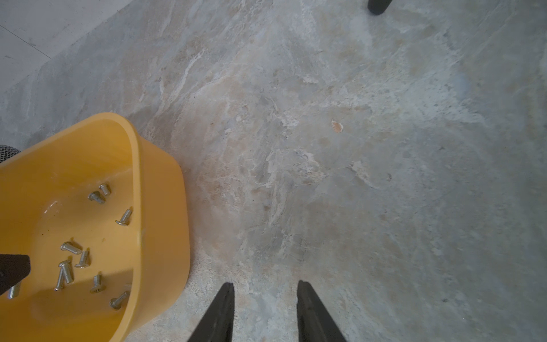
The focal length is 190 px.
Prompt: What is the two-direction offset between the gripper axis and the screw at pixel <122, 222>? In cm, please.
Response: Left: 15.3 centimetres, then down: 4.0 centimetres

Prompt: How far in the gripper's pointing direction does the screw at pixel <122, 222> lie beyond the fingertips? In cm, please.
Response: 10.0 centimetres

